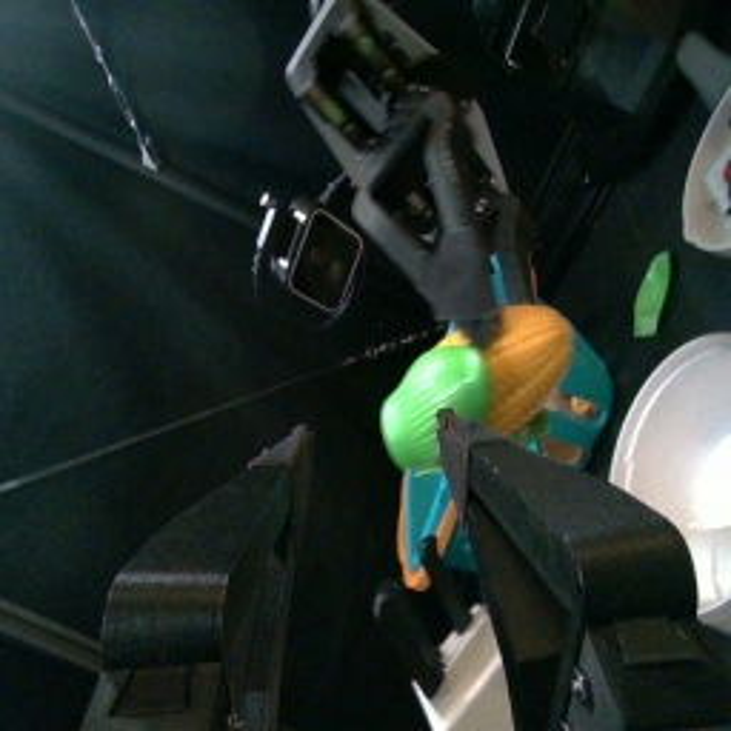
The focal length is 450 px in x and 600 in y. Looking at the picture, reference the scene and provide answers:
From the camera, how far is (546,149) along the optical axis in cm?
66.3

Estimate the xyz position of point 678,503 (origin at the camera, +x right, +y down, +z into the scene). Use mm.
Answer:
(202, 66, 286)

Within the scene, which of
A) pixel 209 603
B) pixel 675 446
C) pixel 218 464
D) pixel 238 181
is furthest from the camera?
pixel 238 181

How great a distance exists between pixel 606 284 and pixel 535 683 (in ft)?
1.496

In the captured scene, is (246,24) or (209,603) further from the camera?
(246,24)

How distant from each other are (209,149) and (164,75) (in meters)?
0.101

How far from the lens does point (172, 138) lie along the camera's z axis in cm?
72.4

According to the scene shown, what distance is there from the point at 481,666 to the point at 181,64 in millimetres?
732

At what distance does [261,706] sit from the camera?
0.319ft

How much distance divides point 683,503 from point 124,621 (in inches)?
12.83

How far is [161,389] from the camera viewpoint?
0.581m

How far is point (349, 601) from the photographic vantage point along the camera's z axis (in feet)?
1.766

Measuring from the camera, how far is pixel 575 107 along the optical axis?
18.81 inches

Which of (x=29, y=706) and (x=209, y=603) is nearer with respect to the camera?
(x=209, y=603)

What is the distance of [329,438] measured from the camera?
64.2 centimetres

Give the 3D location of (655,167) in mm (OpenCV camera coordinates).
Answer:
(290, -151, 445)

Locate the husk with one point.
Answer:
(435,404)

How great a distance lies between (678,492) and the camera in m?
0.287
